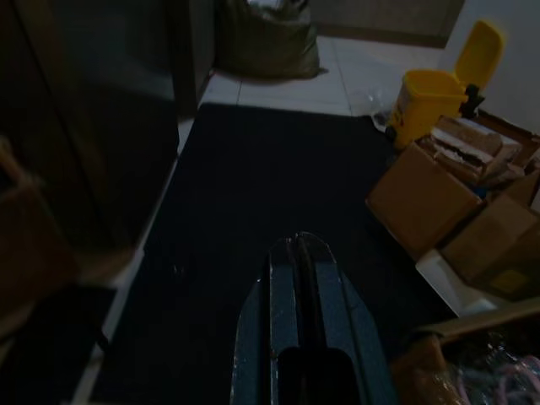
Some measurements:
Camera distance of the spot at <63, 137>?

Approximately 70.7 cm.

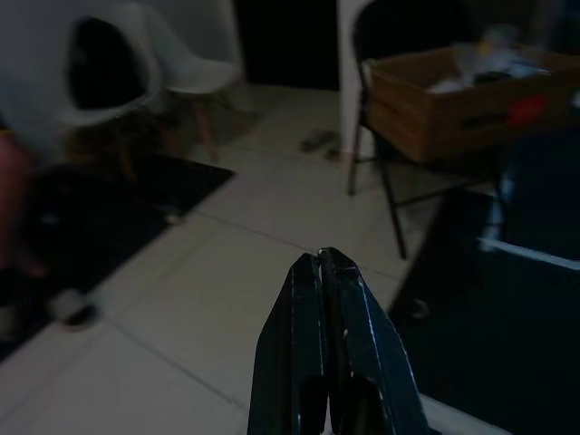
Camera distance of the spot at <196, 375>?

Approximately 96.1 cm.

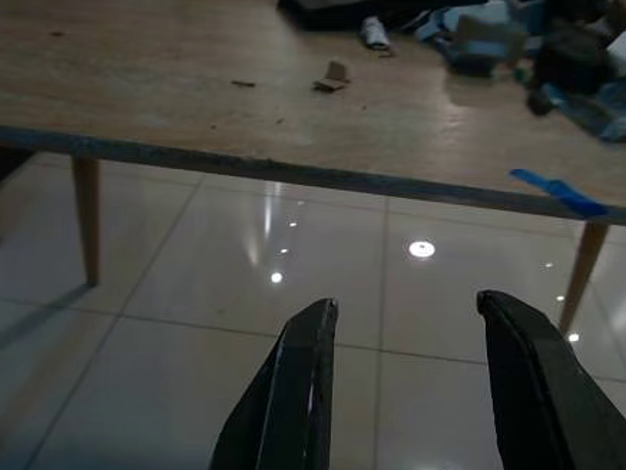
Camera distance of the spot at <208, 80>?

Approximately 51.5 cm.

